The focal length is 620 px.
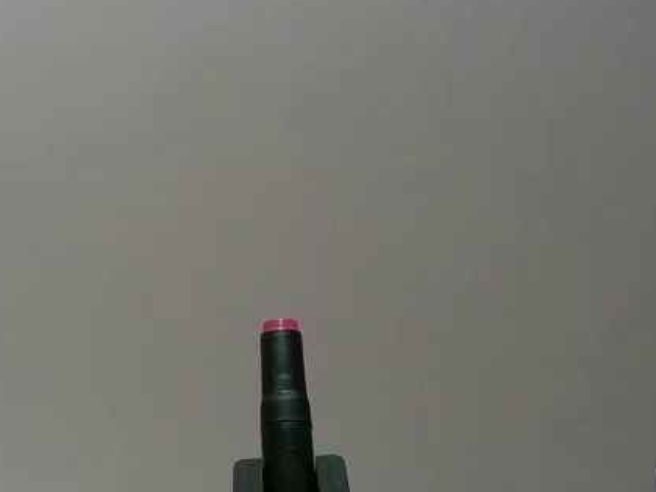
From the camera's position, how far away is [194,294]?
40.3 centimetres

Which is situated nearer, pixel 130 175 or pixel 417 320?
pixel 417 320

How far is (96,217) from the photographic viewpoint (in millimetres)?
420

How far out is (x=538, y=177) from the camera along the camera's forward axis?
13.52 inches

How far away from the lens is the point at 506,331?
1.150 ft

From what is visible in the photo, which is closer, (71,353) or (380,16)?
(380,16)

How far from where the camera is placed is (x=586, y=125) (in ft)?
1.101

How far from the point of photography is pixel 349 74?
1.210ft

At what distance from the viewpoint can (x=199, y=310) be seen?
0.402 metres

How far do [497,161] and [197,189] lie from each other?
0.184 metres

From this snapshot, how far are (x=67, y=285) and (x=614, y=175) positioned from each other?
0.355 metres

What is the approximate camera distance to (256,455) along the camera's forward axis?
396mm

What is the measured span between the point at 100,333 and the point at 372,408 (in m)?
0.200

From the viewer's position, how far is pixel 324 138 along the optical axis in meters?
0.374

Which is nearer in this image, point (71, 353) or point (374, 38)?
point (374, 38)

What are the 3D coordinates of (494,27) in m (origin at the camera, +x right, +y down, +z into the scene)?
(0.088, -0.116, 0.346)

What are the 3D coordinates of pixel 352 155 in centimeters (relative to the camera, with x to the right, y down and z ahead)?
(1.4, -5.3, 37.0)

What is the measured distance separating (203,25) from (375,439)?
280mm

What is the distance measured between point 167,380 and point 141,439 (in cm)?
5.1

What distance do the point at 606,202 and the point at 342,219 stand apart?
0.464ft

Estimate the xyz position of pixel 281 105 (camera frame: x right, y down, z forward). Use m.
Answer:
(-0.029, -0.085, 0.381)
